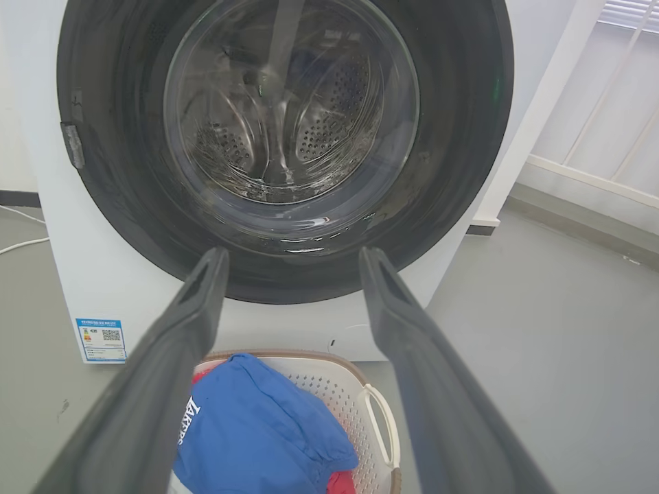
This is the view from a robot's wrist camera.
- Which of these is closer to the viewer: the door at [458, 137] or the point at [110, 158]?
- The point at [110, 158]
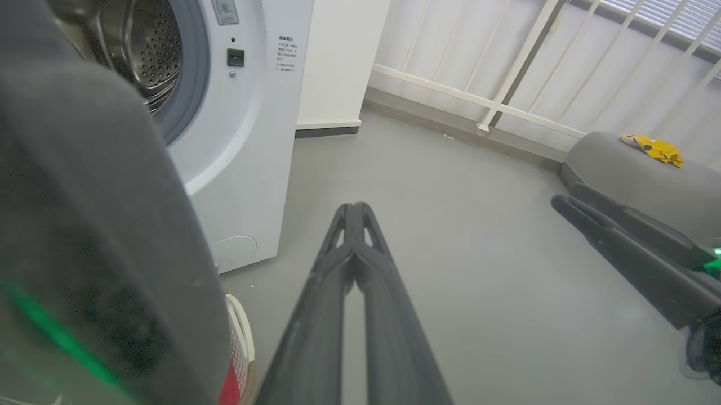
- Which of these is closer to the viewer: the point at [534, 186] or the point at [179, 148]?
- The point at [179, 148]
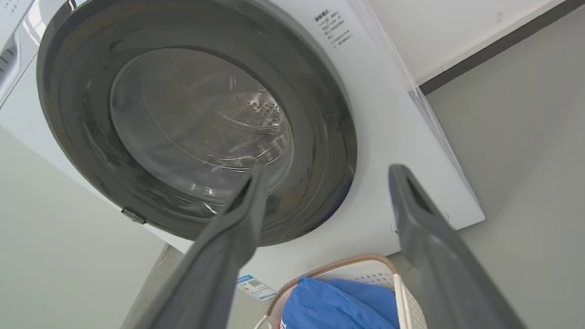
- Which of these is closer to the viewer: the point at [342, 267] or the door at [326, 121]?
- The door at [326, 121]
